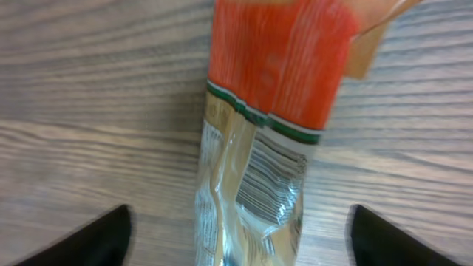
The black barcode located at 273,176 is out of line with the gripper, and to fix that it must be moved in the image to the left.
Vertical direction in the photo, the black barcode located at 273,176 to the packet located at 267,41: up.
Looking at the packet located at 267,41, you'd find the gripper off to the left in this shot.
